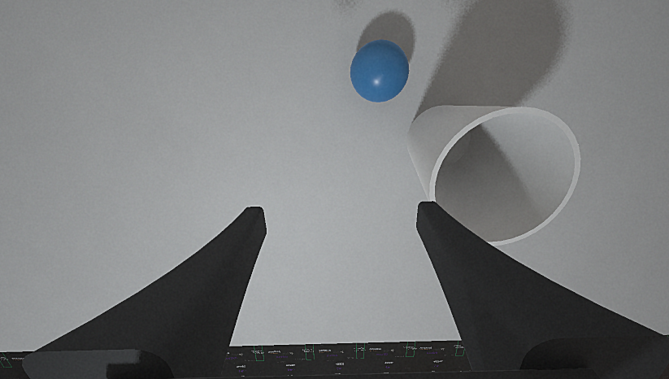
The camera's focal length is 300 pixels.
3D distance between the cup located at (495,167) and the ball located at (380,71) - 11 cm
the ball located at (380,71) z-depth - 20 cm
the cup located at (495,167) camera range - 22 cm
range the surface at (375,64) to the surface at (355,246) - 18 cm
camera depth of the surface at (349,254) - 30 cm
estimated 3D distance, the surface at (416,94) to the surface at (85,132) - 28 cm
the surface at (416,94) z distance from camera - 24 cm
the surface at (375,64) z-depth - 20 cm
